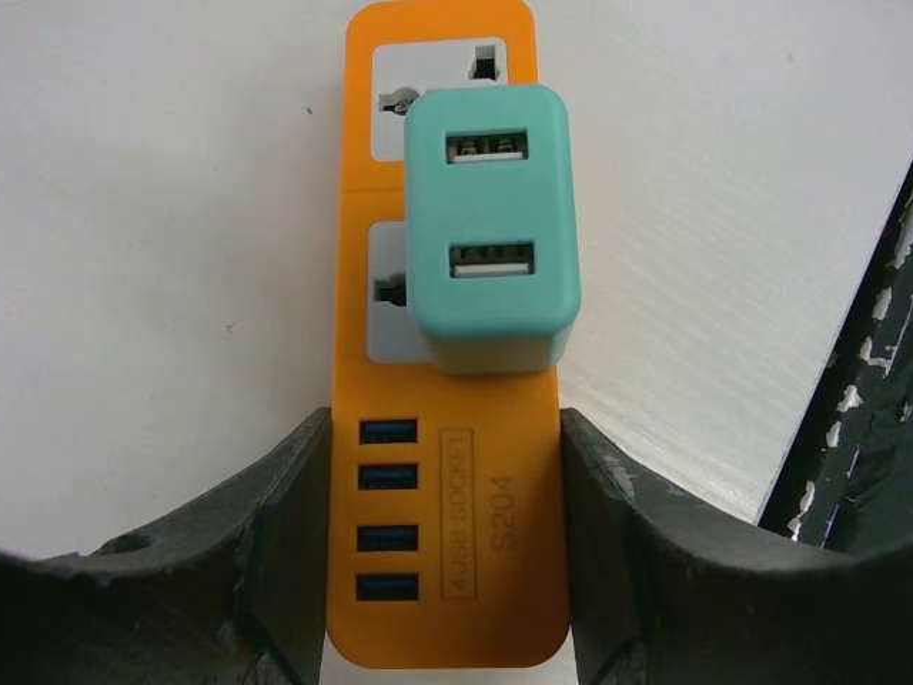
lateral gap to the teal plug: Right 0.3 inches.
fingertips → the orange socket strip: 1.5 inches.
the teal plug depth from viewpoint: 3.6 inches.
